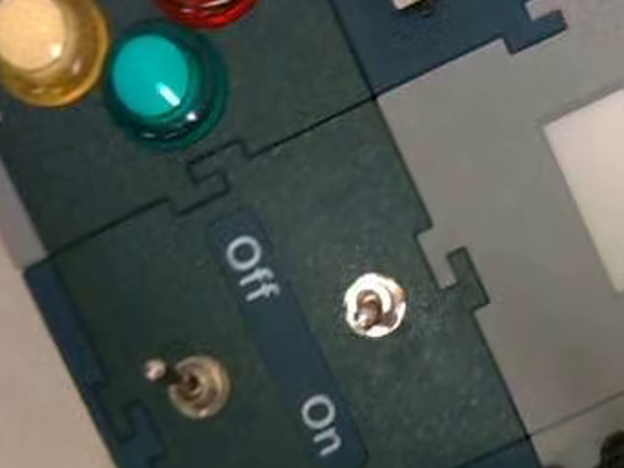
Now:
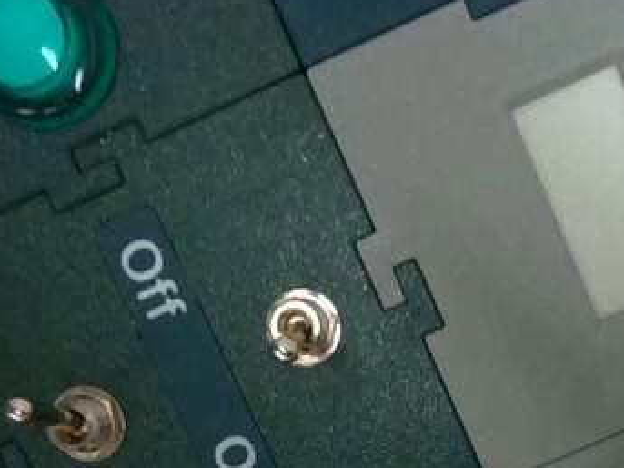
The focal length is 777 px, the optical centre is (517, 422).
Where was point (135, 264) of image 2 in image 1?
[238, 256]
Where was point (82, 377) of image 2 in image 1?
[196, 348]
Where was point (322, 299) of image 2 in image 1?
[390, 282]
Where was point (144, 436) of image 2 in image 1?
[244, 396]
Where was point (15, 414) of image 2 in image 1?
[151, 373]
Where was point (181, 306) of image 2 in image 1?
[274, 290]
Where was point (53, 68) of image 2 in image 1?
[177, 101]
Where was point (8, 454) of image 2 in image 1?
[134, 412]
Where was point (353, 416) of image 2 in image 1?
[415, 377]
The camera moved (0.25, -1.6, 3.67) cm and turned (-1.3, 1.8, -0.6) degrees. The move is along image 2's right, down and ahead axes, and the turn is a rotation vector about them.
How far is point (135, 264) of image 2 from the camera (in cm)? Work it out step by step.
Match in image 1: (238, 256)
Lens distortion: small
Without the rotation = (238, 256) rotated by (1.3, -1.8, 0.6) degrees = (210, 232)
Disparity in x = 210 - 135 = 75 px
Pixels from centre = 210 - 517 = -307 px
Depth = (focal length · move right - pixels from centre · move ahead) / disparity = (777 · 0.25 - (-307) · 3.67) / 75 = (194.25 - (-1126.69)) / 75 = 1320.94 / 75 = 17.6 cm
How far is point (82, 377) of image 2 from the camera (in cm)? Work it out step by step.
Match in image 1: (196, 348)
Lens distortion: small
Without the rotation = (196, 348) rotated by (1.3, -1.8, 0.6) degrees = (167, 325)
Disparity in x = 167 - 82 = 85 px
Pixels from centre = 167 - 517 = -350 px
Depth = (focal length · move right - pixels from centre · move ahead) / disparity = (777 · 0.25 - (-350) · 3.67) / 85 = (194.25 - (-1284.5)) / 85 = 1478.75 / 85 = 17.4 cm
